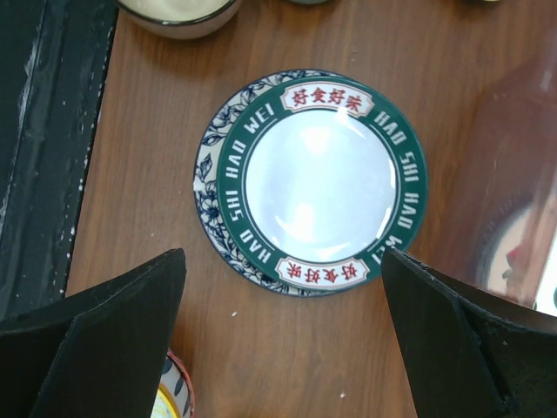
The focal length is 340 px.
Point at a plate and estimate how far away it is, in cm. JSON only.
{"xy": [322, 173], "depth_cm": 33.4}
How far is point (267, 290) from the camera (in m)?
0.342
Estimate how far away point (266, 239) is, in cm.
32.1
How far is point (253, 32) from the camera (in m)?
0.343
